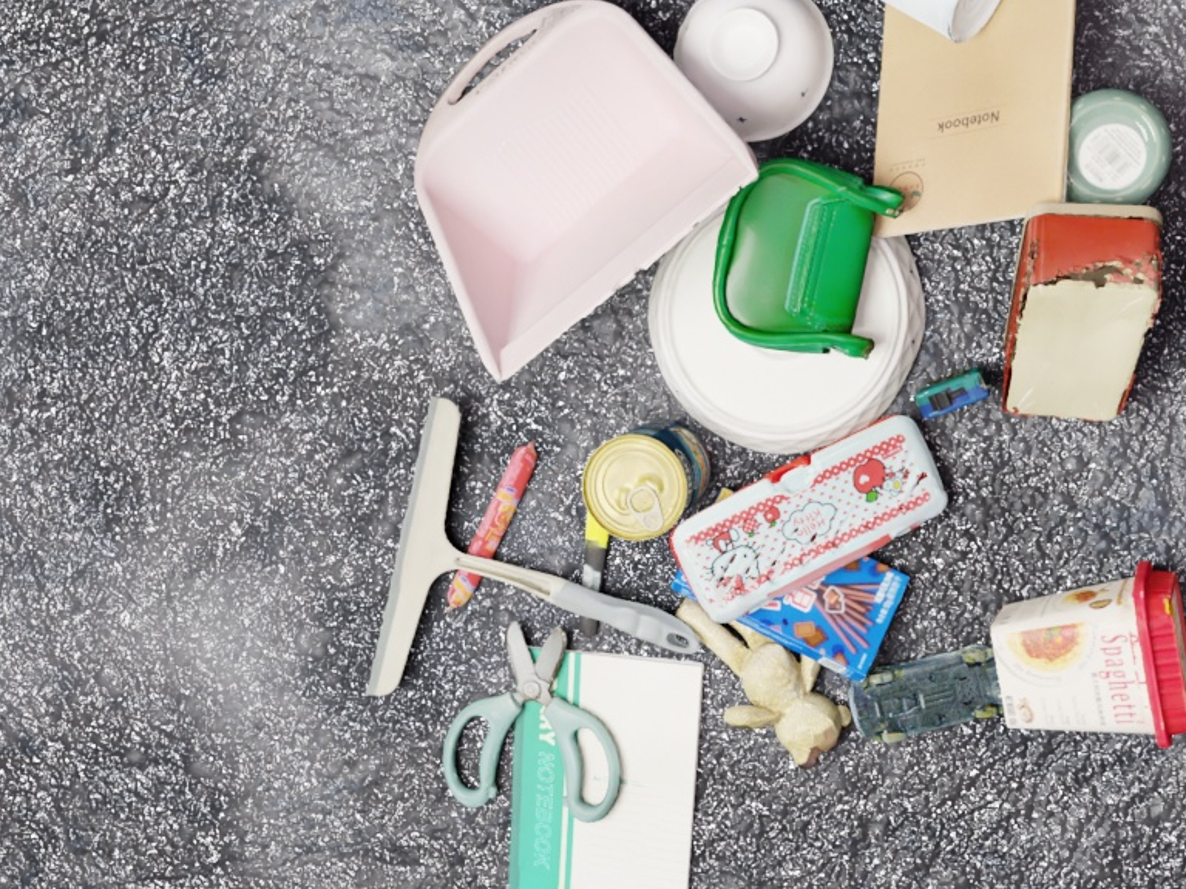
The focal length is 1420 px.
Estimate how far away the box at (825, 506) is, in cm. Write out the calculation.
Endpoints: (687, 582), (932, 453)
Real span ≈ 19.9 cm
Span in the image = √((932 − 687)² + (582 − 453)²) = 277 px
Depth = focal length × real span / span in the image = 1420 × 19.9 / 277 = 102.0 cm
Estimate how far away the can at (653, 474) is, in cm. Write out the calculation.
Endpoints: (582, 480), (709, 480)
Real span ≈ 9.3 cm
Span in the image = 709 − 582 = 127 px
Depth = focal length × real span / span in the image = 1420 × 9.3 / 127 = 104.0 cm
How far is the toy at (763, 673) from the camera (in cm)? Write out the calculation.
Endpoints: (676, 615), (851, 717)
Real span ≈ 15.3 cm
Span in the image = √((851 − 676)² + (717 − 615)²) = 203 px
Depth = focal length × real span / span in the image = 1420 × 15.3 / 203 = 107.0 cm
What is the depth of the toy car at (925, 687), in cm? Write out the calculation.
Endpoints: (852, 714), (998, 679)
Real span ≈ 11.2 cm
Span in the image = √((998 − 852)² + (714 − 679)²) = 150 px
Depth = focal length × real span / span in the image = 1420 × 11.2 / 150 = 106.0 cm
